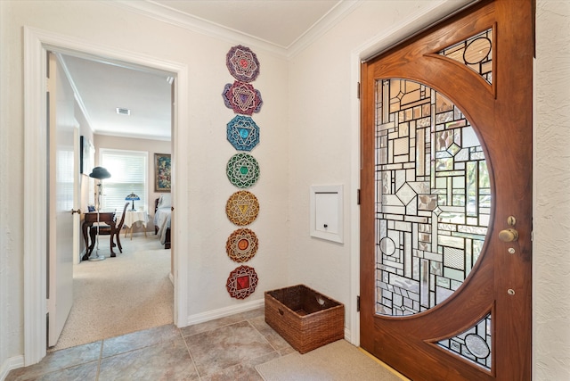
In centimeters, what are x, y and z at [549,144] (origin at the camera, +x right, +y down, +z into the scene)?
(63, -11, 63)

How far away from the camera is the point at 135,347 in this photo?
1834 mm

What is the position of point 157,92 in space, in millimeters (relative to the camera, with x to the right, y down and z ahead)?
(-1840, -1410, 3801)

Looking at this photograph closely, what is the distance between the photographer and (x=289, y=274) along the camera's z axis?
8.64 feet

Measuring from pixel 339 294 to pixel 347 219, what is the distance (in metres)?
0.57

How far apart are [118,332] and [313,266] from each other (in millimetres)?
1624

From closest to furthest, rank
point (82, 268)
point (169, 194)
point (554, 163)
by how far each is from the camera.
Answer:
1. point (554, 163)
2. point (82, 268)
3. point (169, 194)

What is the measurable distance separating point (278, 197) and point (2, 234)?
194 cm

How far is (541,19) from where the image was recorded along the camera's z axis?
0.64 meters

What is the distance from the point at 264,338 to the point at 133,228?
596cm

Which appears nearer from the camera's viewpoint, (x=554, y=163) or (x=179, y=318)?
(x=554, y=163)

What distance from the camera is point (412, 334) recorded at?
1.52 metres

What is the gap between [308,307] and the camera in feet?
7.47

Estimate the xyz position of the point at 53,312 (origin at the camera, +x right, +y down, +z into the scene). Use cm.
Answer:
(-159, 84, 182)

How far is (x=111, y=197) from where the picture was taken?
648cm

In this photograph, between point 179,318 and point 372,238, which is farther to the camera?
point 179,318

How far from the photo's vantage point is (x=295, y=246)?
101 inches

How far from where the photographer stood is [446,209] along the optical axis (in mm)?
1375

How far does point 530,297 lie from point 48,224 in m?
2.73

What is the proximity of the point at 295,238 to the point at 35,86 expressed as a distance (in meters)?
2.21

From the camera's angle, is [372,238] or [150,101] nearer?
[372,238]

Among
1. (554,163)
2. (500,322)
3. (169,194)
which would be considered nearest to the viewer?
(554,163)

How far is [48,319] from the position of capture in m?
1.79
